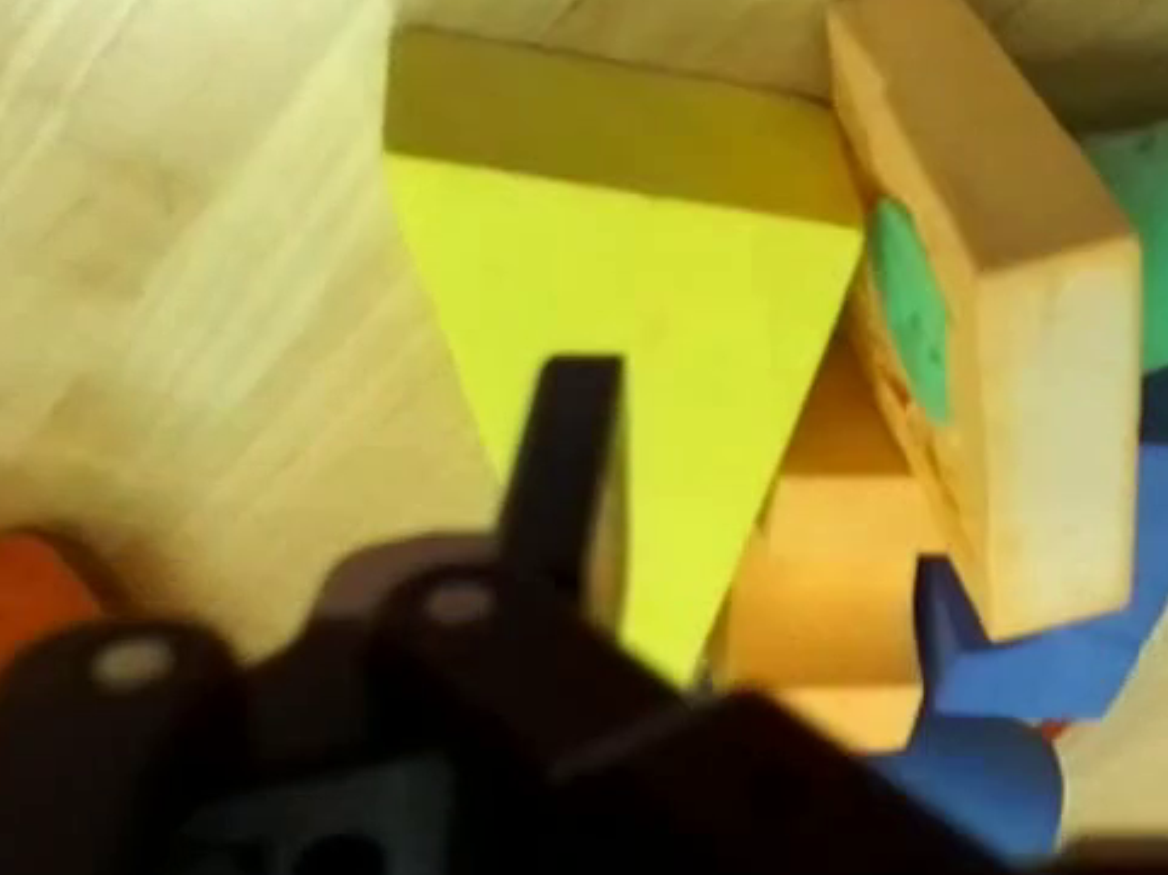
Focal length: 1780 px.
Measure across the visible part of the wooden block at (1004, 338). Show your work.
Actual size ≈ 9.5 cm
Edges: (970, 5), (1034, 632)
Size in pixels = √((1034 - 970)² + (632 - 5)²) = 630 px
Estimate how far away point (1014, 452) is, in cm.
24.5
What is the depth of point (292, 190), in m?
0.297
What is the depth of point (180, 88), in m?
0.282
